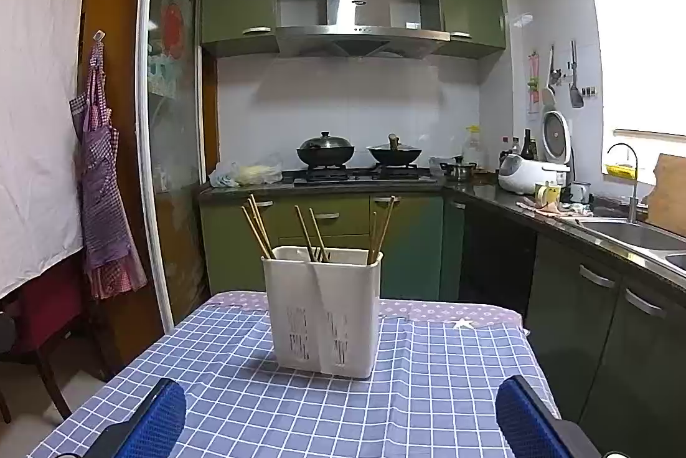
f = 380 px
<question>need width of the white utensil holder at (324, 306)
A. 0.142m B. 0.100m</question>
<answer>A.</answer>
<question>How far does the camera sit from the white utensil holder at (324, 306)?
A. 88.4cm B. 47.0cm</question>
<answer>B.</answer>
